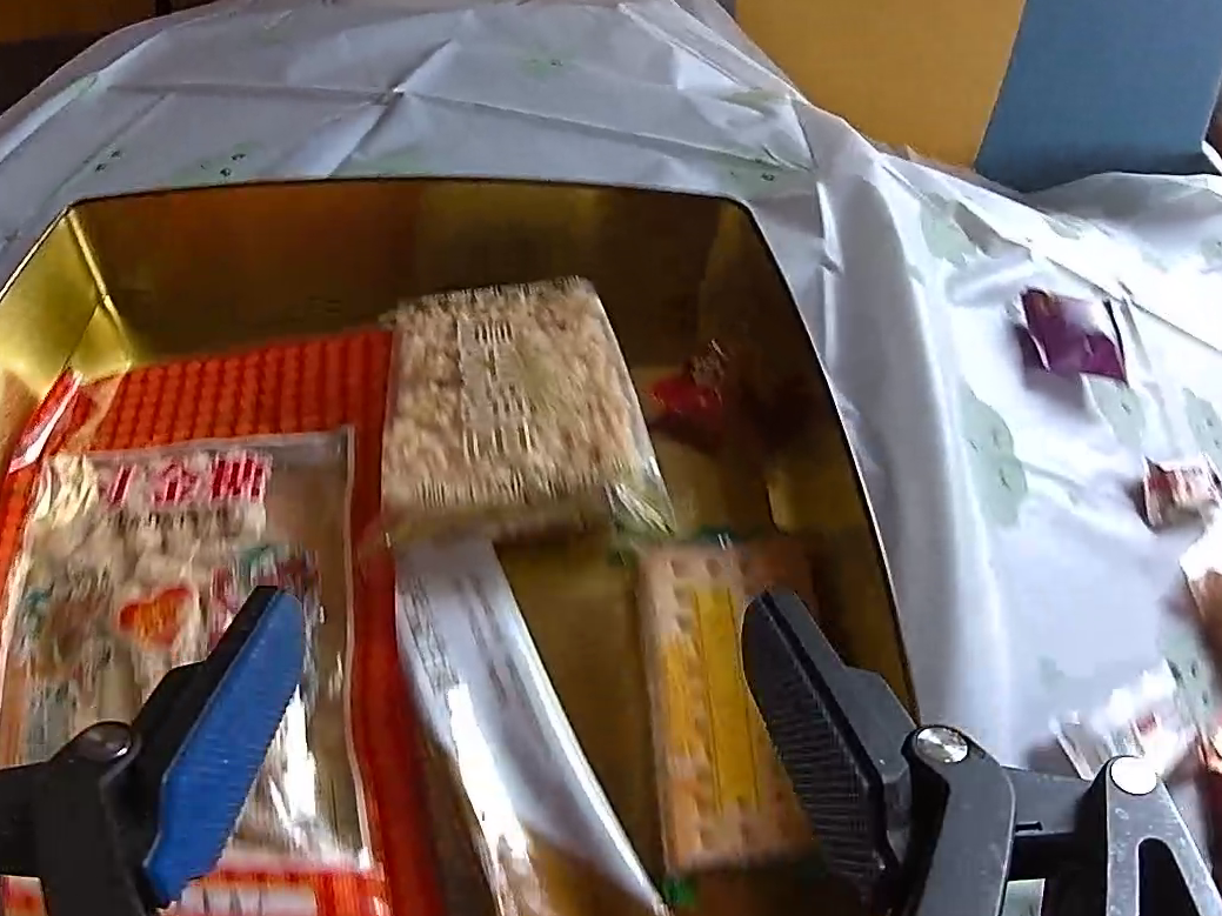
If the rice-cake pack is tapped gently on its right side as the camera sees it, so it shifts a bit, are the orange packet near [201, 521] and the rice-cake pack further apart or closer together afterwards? closer together
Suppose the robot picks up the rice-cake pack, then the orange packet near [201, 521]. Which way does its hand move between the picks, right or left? left
